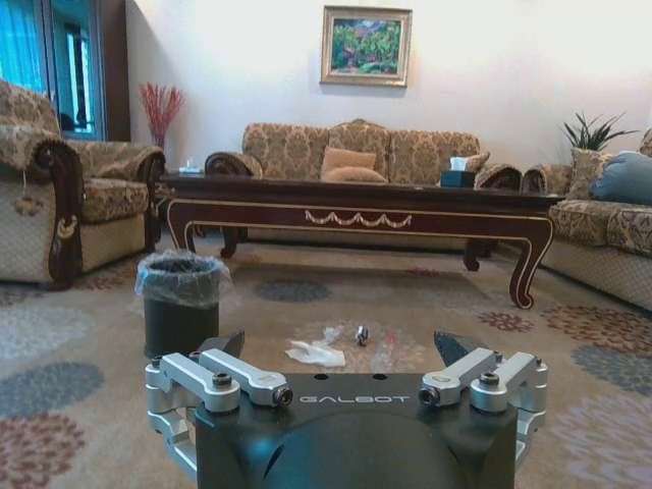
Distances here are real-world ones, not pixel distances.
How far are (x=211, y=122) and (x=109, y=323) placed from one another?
279.7cm

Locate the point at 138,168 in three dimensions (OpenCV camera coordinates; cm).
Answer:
(-105.7, -45.5, 230.3)

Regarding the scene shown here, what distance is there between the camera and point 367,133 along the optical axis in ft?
11.41

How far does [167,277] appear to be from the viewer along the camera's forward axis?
1092 millimetres

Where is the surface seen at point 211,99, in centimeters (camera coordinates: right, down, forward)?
(-102.6, -139.1, 373.9)

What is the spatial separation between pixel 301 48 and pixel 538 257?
289.0 centimetres

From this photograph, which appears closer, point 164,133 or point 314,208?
point 314,208

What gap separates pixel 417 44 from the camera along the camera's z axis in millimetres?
3572

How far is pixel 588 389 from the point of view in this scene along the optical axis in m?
1.09

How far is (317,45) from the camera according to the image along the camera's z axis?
3614 millimetres

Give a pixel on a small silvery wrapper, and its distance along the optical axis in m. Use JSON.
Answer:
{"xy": [361, 333], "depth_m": 1.295}

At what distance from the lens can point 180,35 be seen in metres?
3.65

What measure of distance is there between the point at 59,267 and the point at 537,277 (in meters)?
2.48

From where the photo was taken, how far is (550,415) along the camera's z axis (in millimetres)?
883

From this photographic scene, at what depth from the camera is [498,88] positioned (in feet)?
11.82

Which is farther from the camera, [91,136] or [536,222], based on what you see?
[91,136]

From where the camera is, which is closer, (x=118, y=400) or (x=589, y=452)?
(x=589, y=452)

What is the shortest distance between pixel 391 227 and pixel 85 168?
1.85 m
